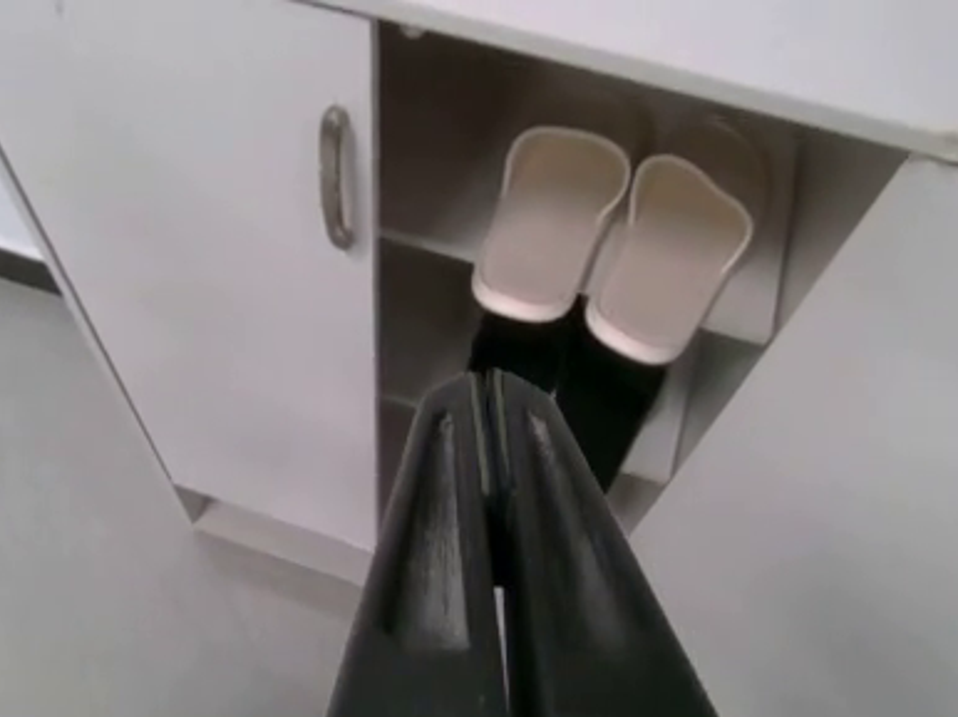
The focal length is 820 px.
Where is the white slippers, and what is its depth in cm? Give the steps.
Position in the image: (604, 224)
Endpoints: (504, 181), (739, 262)
Size in pixels = √((739 - 504)² + (262 - 181)²) = 249 px
Real size ≈ 18.8 cm
Distance = focal length × real size / size in pixels = 820 × 18.8 / 249 = 61.9 cm
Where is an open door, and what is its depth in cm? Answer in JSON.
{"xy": [929, 519], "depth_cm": 45.9}
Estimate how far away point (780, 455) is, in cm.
55.6
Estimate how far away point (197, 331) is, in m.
0.70
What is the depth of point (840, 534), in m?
0.53
